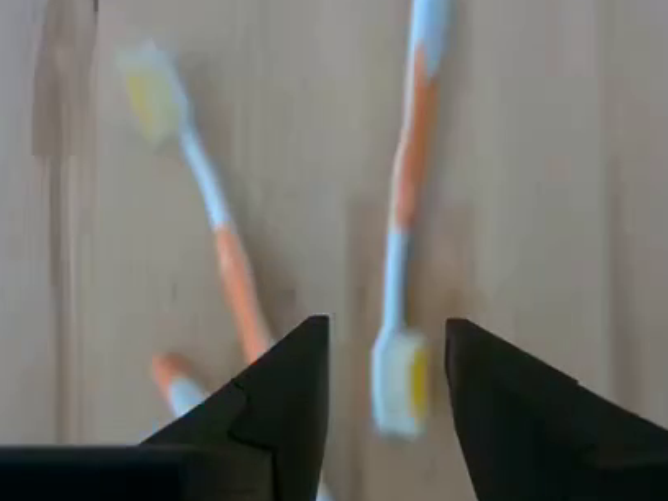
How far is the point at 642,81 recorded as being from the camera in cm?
17.7

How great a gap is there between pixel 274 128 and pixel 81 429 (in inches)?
4.82

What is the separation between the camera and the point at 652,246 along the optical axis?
6.88 inches

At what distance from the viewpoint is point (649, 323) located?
0.174m

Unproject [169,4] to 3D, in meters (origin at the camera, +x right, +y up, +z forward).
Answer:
(-0.058, 0.087, 0.185)

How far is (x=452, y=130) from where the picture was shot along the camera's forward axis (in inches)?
7.04

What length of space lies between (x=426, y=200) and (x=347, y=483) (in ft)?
0.322

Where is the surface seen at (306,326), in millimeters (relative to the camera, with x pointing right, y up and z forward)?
(-5, -15, 102)

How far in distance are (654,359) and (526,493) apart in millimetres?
130

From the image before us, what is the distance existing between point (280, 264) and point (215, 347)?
0.036m

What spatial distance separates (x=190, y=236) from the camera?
18.2 cm

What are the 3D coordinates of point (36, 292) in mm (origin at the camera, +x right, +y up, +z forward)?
(-103, -14, 184)

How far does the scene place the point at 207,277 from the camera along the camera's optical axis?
18.1 cm

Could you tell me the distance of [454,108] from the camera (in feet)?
0.588

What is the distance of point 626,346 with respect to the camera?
0.174 m

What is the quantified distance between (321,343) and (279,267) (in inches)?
3.50

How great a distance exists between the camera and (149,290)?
0.182m

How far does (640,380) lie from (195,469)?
178 mm
